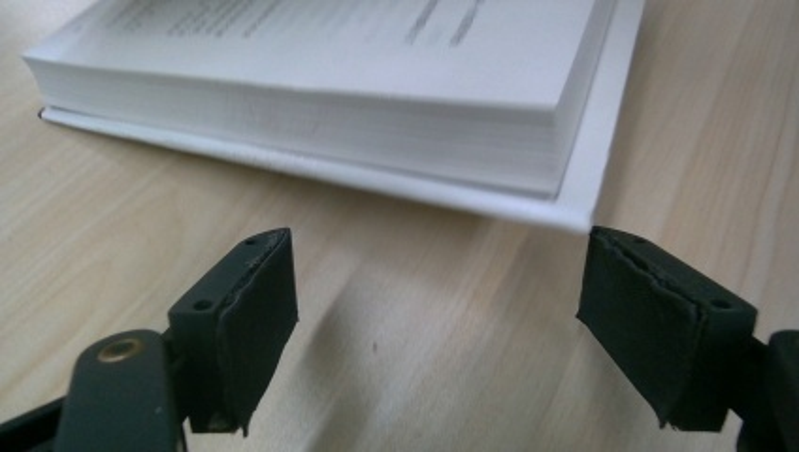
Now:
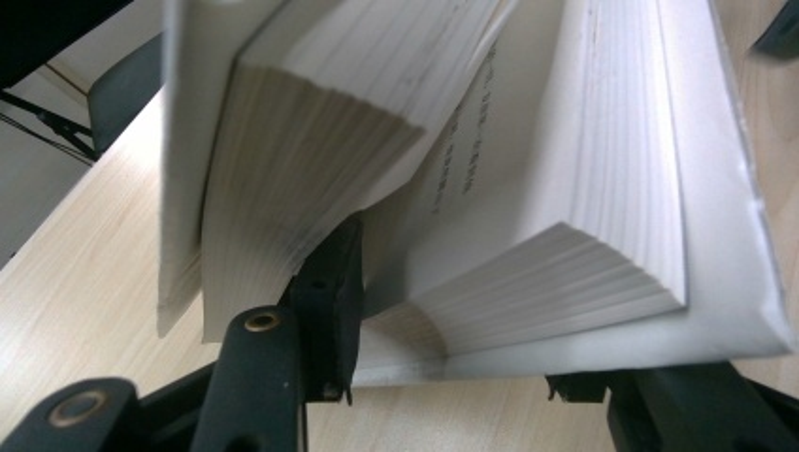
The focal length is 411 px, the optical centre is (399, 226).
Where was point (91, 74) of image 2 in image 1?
out of view
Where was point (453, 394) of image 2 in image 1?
[415, 261]
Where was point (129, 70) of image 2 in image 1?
out of view
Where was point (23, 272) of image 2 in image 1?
out of view
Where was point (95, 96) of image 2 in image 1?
out of view
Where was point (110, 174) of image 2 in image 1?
out of view
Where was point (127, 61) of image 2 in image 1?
out of view
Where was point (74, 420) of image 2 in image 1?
on the gripper
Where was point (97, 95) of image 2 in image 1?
out of view
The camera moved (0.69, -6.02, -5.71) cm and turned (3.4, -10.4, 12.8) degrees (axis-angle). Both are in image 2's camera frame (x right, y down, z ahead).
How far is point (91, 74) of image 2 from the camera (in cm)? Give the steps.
Same point in image 1: out of view, so can't triangulate
Depth: about 107.9 cm
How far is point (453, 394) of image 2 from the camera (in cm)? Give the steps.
Same point in image 1: (415, 261)
Lens distortion: small
Without the rotation = (415, 261) rotated by (-3.4, 10.4, -12.8) degrees = (501, 274)
Disparity in y = 274 - 394 = -120 px
Pixels from centre = 274 - 226 = 48 px
Depth = (focal length * move down - pixels from centre * move ahead) / disparity = (411 * (-6.02) - 48 * (-5.71)) / (-120) = (-2474.22 - (-274.08)) / (-120) = -2200.14 / (-120) = 18.3 cm
